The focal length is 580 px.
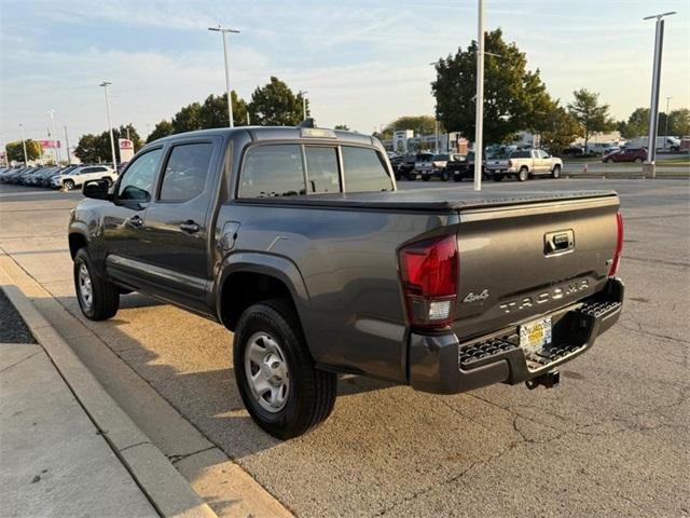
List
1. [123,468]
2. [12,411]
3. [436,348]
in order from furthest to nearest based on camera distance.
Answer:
1. [12,411]
2. [123,468]
3. [436,348]

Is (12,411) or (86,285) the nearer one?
(12,411)

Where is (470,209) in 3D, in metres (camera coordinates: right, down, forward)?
(0.59, -0.23, 2.71)

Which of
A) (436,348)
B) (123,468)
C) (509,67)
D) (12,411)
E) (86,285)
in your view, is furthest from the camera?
(509,67)

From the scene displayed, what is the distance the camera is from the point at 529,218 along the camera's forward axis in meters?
3.05

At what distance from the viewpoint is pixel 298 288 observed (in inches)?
127

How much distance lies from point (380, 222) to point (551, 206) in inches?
40.4

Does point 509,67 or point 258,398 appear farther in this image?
point 509,67

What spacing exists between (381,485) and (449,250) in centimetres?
134

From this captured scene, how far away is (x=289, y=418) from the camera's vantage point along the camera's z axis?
11.3 ft

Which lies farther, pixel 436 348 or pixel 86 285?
pixel 86 285

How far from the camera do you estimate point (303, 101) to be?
56.3 metres

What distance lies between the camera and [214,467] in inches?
131

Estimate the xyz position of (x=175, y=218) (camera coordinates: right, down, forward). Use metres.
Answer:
(-1.31, -0.31, 4.45)

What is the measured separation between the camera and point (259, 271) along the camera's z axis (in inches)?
138

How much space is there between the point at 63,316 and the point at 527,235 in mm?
5448

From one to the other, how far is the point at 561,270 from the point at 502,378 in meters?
0.78

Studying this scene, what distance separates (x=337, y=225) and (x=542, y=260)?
3.74 ft

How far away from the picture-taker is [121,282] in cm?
551

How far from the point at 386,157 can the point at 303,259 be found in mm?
2466

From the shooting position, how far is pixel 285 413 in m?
3.48

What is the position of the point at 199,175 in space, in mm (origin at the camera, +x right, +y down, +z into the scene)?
(-1091, -629, 4344)

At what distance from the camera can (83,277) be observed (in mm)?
6340
